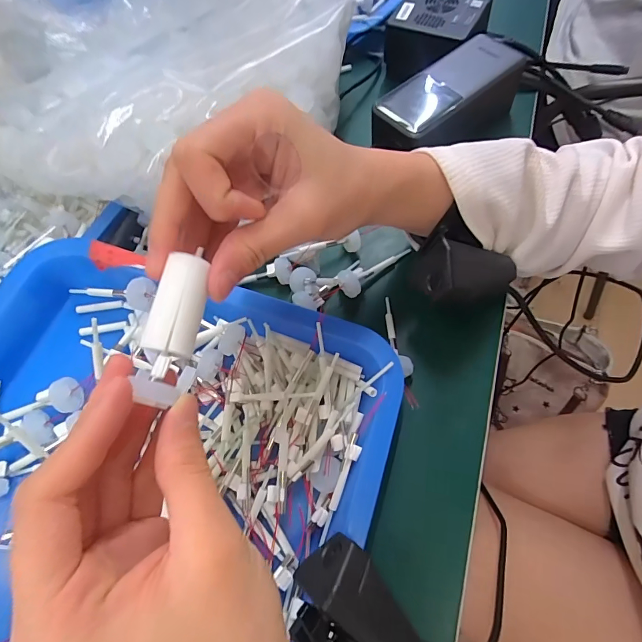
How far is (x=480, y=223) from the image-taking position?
232 millimetres

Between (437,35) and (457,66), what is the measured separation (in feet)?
0.163

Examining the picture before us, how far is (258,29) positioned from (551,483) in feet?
1.588

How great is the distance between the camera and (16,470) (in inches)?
9.24

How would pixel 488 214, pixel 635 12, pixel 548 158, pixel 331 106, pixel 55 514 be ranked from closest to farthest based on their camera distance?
pixel 55 514, pixel 488 214, pixel 548 158, pixel 331 106, pixel 635 12

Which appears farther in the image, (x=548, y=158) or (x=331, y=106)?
(x=331, y=106)

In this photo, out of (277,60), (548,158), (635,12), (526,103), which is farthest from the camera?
(635,12)

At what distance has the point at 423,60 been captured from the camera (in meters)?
0.365

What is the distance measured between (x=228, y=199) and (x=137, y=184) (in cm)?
16.7

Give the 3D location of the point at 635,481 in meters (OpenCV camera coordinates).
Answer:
(0.253, 0.129, 0.304)

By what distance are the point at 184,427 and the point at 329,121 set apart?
279 millimetres

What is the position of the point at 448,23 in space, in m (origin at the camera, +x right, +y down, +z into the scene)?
(0.113, -0.261, 0.352)

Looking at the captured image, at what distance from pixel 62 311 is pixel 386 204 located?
0.229 meters

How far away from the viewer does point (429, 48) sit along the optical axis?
0.357 m

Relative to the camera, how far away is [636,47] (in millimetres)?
623

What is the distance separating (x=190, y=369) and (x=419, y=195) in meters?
0.172

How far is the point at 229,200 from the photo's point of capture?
16.4cm

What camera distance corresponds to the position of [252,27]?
304 millimetres

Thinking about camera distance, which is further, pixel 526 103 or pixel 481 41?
pixel 526 103

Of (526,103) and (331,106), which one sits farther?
(526,103)

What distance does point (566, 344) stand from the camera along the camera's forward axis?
31.71 inches

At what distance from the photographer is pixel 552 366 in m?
0.761

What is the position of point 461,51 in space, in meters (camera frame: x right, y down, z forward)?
(0.118, -0.225, 0.332)
